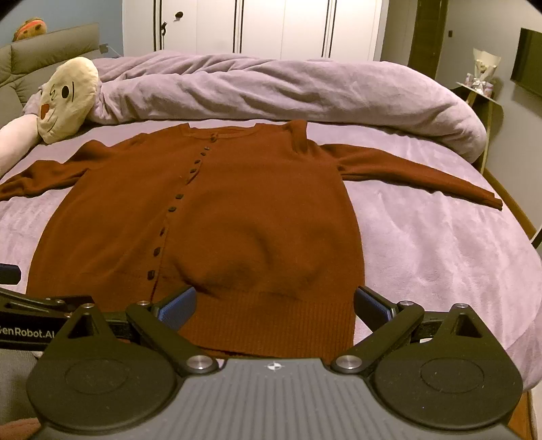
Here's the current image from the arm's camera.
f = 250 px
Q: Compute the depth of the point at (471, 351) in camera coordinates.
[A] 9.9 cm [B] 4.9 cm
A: [B] 4.9 cm
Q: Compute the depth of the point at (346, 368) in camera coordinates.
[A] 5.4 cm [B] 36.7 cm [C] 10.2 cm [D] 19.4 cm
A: [A] 5.4 cm
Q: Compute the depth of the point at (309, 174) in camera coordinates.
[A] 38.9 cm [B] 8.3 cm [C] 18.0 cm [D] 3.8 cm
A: [A] 38.9 cm
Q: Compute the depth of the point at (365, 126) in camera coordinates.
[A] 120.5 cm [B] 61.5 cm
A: [B] 61.5 cm
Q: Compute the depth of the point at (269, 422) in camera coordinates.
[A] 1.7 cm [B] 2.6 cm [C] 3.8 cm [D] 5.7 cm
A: [C] 3.8 cm
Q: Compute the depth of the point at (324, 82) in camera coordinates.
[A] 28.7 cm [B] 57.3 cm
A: [B] 57.3 cm
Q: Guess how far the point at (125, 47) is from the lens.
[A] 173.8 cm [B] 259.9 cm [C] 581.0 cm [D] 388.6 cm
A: [A] 173.8 cm
